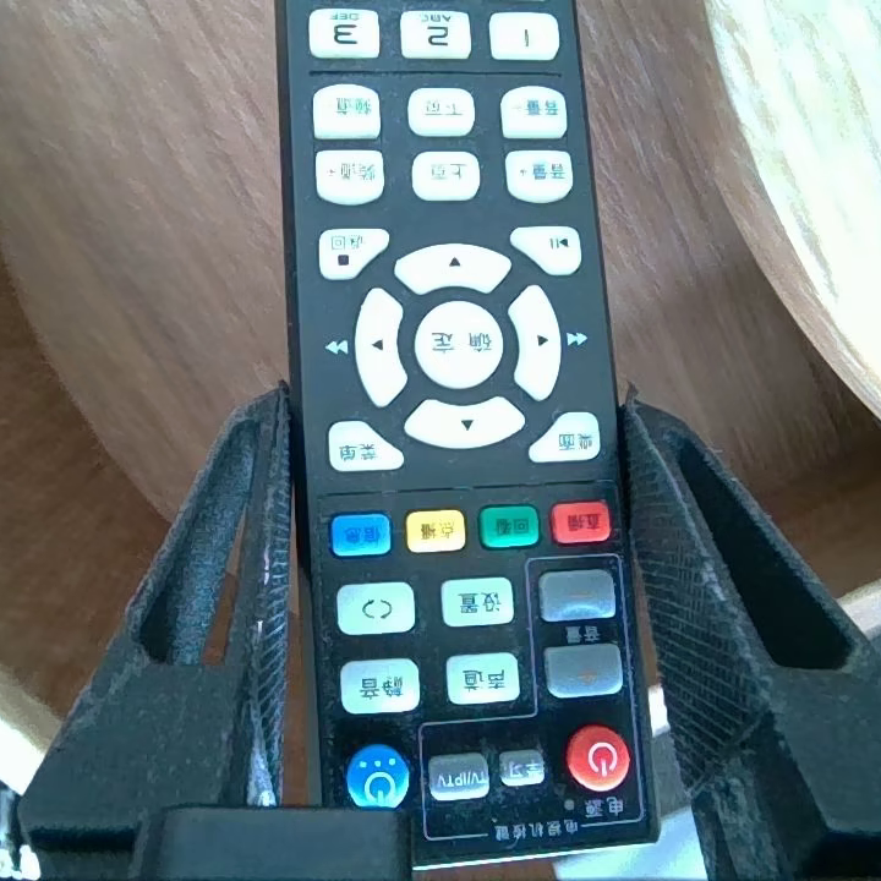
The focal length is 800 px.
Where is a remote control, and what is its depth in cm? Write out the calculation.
Position in the image: (465, 561)
Opposite edges: (294, 438), (615, 413)
Span in pixels = √((615 − 294)² + (438 − 413)²) = 322 px
Real span ≈ 4.6 cm
Distance from the camera = focal length × real span / span in pixels = 800 × 4.6 / 322 = 11.4 cm
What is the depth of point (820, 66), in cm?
11.9
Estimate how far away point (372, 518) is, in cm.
11.1
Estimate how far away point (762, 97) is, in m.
0.12
